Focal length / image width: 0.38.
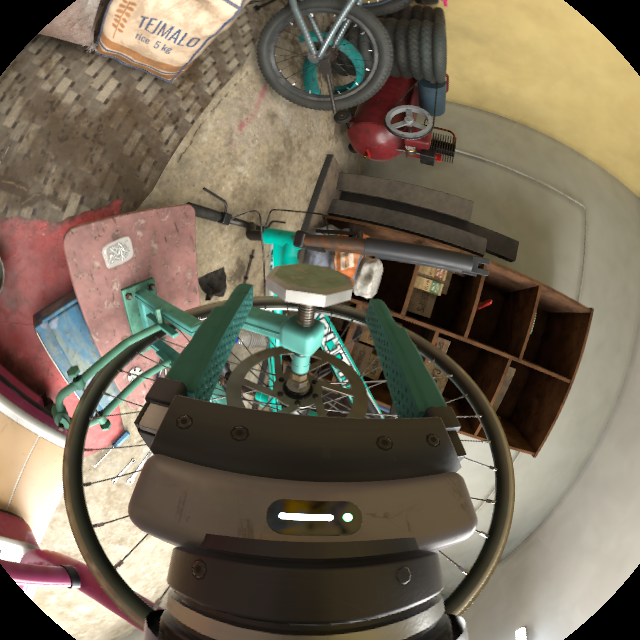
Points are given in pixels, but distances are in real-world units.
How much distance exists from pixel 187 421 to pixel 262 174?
85.1 cm

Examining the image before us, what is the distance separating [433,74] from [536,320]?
148.0 cm

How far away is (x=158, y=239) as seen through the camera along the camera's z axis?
0.383 metres

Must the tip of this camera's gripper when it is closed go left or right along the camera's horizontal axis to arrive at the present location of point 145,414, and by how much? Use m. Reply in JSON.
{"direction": "left", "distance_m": 0.048}

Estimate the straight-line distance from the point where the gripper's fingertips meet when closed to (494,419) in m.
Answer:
0.322

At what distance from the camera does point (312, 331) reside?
8.24 inches

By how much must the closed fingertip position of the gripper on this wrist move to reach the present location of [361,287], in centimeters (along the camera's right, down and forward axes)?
(18.3, -12.6, 84.9)

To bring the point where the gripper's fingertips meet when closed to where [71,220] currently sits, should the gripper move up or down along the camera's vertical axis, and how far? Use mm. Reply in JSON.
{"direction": "up", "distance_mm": 177}

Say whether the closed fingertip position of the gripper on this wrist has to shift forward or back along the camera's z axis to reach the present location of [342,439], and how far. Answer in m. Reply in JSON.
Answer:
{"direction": "back", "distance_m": 0.111}

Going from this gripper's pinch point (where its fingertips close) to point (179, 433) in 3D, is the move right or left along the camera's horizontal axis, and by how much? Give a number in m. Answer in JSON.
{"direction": "left", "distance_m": 0.028}

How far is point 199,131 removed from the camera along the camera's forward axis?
429 millimetres

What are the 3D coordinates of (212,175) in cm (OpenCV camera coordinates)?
(-29.5, -39.6, 53.7)

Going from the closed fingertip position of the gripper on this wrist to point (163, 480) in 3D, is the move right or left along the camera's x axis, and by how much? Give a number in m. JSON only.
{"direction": "left", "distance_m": 0.027}

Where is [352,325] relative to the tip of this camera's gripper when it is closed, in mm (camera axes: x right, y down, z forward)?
(153, 38, 923)

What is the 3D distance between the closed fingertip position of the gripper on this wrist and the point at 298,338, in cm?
5.2

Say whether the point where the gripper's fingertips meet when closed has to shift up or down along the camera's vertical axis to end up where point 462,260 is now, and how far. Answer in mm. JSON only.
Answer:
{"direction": "up", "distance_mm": 100}

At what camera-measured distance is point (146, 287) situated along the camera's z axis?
1.260ft

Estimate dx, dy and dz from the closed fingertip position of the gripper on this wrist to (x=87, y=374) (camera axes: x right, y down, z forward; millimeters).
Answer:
(-295, 83, 37)

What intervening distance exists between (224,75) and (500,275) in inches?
52.44

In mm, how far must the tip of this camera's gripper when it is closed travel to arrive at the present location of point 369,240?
344
